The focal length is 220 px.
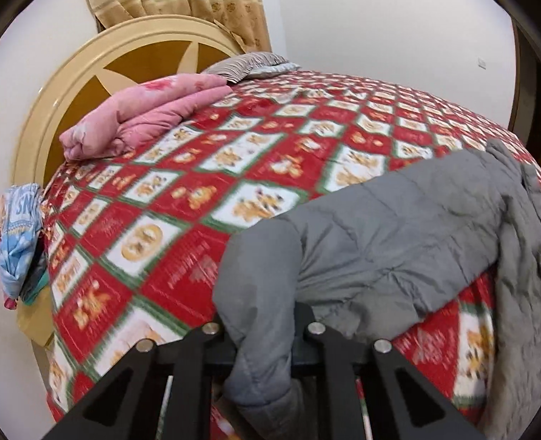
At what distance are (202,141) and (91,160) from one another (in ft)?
1.355

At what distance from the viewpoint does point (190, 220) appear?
0.223 meters

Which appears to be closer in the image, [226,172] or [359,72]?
[226,172]

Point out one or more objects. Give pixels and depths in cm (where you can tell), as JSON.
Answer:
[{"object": "striped pillow", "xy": [248, 63], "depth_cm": 98.6}, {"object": "blue cloth", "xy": [20, 238]}, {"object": "folded pink quilt", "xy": [144, 110], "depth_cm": 44.5}, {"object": "round headboard", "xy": [55, 106]}]

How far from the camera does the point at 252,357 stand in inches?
2.63

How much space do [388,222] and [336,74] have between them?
1.299 metres

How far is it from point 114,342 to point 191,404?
0.466 ft

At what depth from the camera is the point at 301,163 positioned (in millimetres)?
295

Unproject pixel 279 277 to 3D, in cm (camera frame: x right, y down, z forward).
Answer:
(0.4, 2.6, 9.7)

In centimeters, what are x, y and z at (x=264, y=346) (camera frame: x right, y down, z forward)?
(-0.2, 4.6, 6.9)

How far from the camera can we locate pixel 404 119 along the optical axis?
1.481 ft

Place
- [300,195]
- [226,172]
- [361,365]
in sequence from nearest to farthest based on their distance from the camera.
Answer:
[361,365], [300,195], [226,172]

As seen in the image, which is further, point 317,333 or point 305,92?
point 305,92

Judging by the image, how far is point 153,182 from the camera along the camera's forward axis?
0.301 m

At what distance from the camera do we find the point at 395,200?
0.665ft

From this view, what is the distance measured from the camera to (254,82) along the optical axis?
913 millimetres

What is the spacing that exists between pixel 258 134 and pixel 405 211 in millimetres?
295

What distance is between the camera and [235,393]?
0.200 feet
